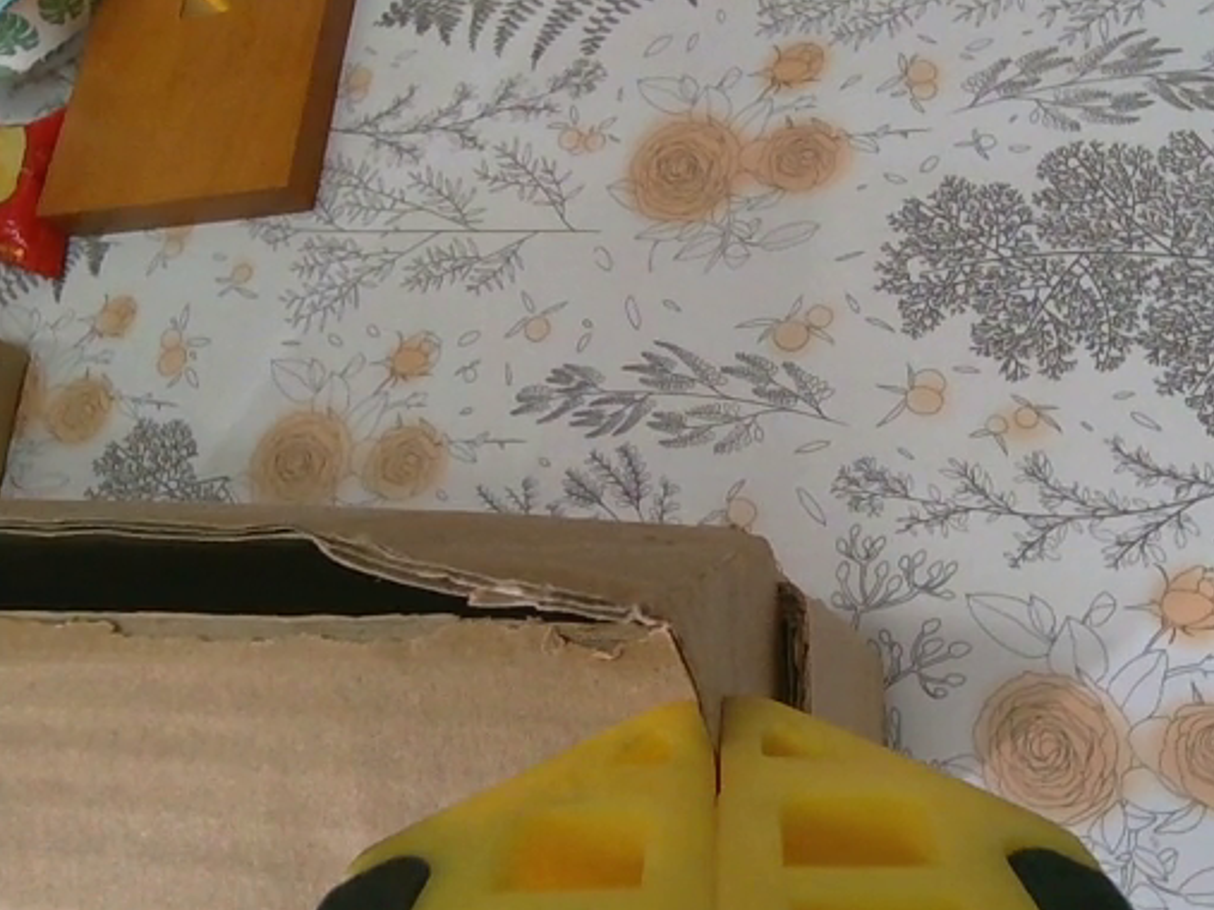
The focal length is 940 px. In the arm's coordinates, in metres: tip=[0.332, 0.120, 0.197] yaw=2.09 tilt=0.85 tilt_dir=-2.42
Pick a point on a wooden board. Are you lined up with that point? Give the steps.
Wooden board: pixel (199, 113)
Where the gripper would land if it went straight down: (863, 764)
Error right in the picture ≈ -0.245 m
Error up in the picture ≈ 0.251 m
Picture right, in the arm's axes = (cos(yaw), sin(yaw)) = (cos(2.09), sin(2.09)) = (-0.496, 0.868)
Picture up, in the arm's axes = (-sin(yaw), cos(yaw)) = (-0.868, -0.496)
Move = error right × picture right + error up × picture up = -0.245 × (-0.496, 0.868) + 0.251 × (-0.868, -0.496) = (-0.096, -0.337) m
Goal = tip + move = (0.332, 0.120) + (-0.096, -0.337) = (0.236, -0.217) m
Length of the move = √((-0.096)² + (-0.337)²) = 0.350 m
Lined up (within 0.02 m)? 0.350 ≥ 0.02, so no
